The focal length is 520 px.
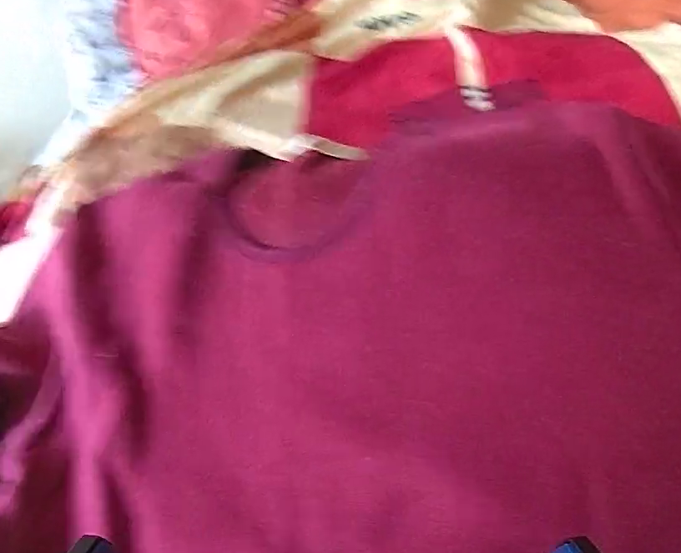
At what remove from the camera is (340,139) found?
36.6 cm

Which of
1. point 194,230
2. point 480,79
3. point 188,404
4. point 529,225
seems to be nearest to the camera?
point 529,225

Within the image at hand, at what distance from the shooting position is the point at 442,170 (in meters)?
0.208

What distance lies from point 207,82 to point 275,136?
9.7cm

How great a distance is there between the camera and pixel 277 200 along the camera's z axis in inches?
9.53

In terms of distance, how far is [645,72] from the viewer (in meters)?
0.288

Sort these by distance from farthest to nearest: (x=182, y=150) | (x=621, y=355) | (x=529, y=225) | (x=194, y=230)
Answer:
(x=182, y=150) → (x=194, y=230) → (x=529, y=225) → (x=621, y=355)

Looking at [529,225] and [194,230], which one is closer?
[529,225]

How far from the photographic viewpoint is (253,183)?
259mm

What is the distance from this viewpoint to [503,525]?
0.442 feet

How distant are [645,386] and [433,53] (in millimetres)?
317

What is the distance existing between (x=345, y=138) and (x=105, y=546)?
1.062ft

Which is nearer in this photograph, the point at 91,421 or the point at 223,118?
the point at 91,421

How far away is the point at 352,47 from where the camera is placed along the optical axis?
420mm

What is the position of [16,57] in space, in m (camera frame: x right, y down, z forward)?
(-0.888, -0.685, 1.168)

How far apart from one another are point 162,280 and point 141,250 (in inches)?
1.14

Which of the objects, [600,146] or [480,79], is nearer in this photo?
[600,146]

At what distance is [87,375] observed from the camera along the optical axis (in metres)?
0.236

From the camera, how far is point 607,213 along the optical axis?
17.1 cm

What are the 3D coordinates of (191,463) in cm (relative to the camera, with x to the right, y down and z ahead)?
(-6.0, 7.3, 18.9)

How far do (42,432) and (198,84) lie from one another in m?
0.311

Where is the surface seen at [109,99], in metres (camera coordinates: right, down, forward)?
(-0.436, -0.367, 0.899)

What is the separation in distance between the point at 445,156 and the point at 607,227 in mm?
74
